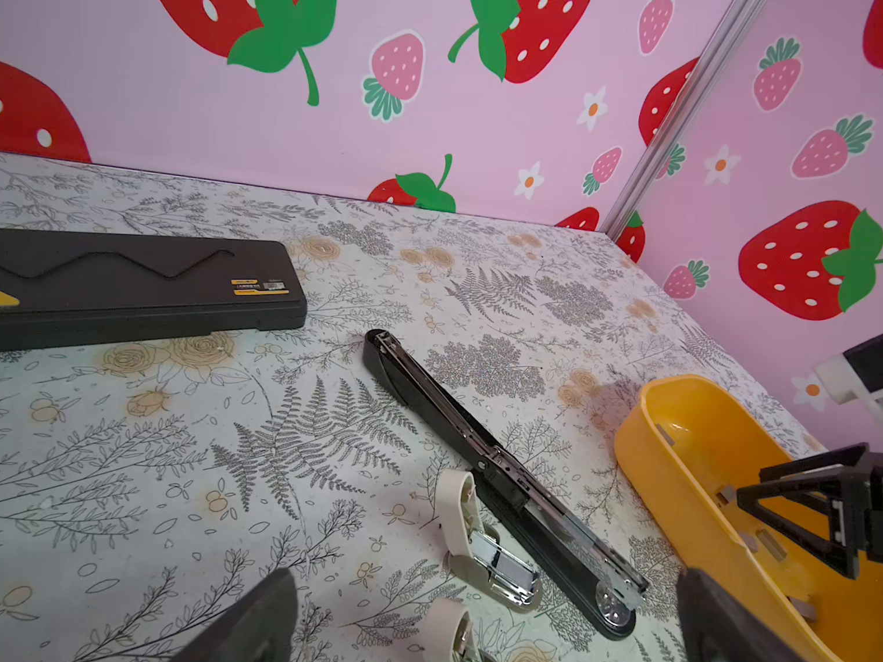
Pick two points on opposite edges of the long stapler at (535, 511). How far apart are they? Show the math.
Physical size ≈ 29.0 cm
Endpoints: (370, 331), (635, 620)
Size in pixels = √((635 - 370)² + (620 - 331)²) = 392 px
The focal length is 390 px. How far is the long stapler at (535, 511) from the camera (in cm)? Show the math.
Distance from the camera = focal length · physical size / size in pixels = 390 · 29.0 / 392 = 28.9 cm
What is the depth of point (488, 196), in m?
0.676
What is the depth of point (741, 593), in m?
0.288
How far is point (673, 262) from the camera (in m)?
0.804
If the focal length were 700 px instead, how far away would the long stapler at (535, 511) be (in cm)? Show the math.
Distance from the camera = focal length · physical size / size in pixels = 700 · 29.0 / 392 = 51.8 cm
